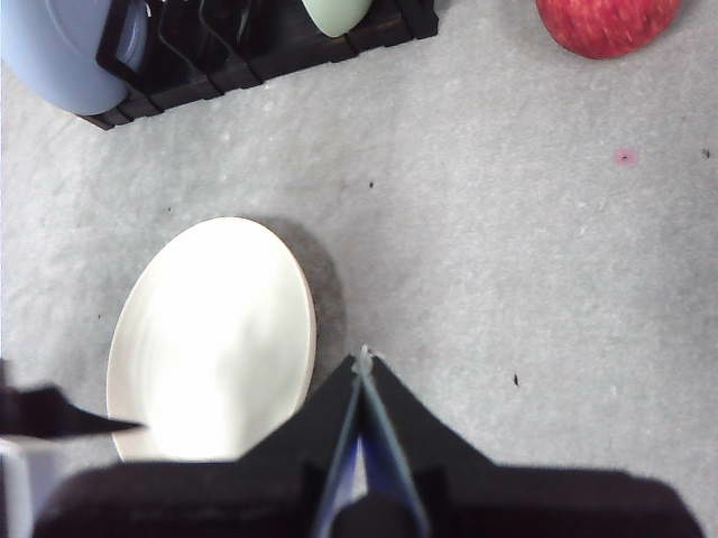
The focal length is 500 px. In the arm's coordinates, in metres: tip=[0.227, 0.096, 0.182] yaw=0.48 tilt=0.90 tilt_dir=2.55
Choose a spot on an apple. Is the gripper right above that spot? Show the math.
Apple: at (607, 22)
Going straight down, the gripper lands at: (537, 437)
Error right in the image: about 0.069 m
Error up in the image: about 0.192 m
Image right, in the arm's axes = (cos(yaw), sin(yaw)) = (cos(0.48), sin(0.48)) = (0.887, 0.462)
Image up, in the arm's axes = (-sin(yaw), cos(yaw)) = (-0.462, 0.887)
Move = error right * image right + error up * image up = 0.069 * (0.887, 0.462) + 0.192 * (-0.462, 0.887) = (-0.028, 0.202) m
Goal = tip + move = (0.227, 0.096) + (-0.028, 0.202) = (0.199, 0.298) m
Distance to move = sqrt((-0.028)^2 + 0.202^2) = 0.204 m
Lined up (within 0.02 m)? 0.204 >= 0.02, so no
